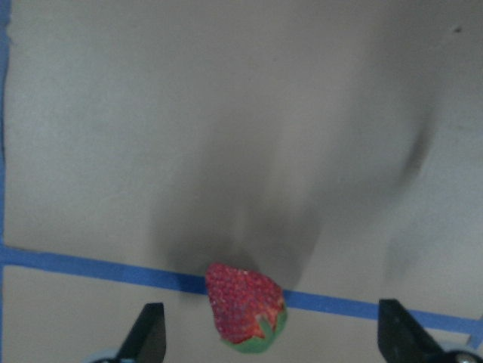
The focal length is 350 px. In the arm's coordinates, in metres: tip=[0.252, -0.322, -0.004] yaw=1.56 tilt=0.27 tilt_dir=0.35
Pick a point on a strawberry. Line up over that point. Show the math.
Strawberry: at (247, 302)
Where the gripper would land: (269, 309)
Error right in the image ≈ -0.012 m
Error up in the image ≈ 0.017 m
Image right, in the arm's axes = (cos(yaw), sin(yaw)) = (cos(1.56), sin(1.56)) = (0.011, 1.000)
Image up, in the arm's axes = (-sin(yaw), cos(yaw)) = (-1.000, 0.011)
Move = error right · image right + error up · image up = -0.012 · (0.011, 1.000) + 0.017 · (-1.000, 0.011) = (-0.017, -0.012) m
Target = tip + move = (0.252, -0.322) + (-0.017, -0.012) = (0.235, -0.334) m
Length of the move = √((-0.017)² + (-0.012)²) = 0.021 m
Lined up before the move (within 0.02 m)? 0.021 ≥ 0.02, so no
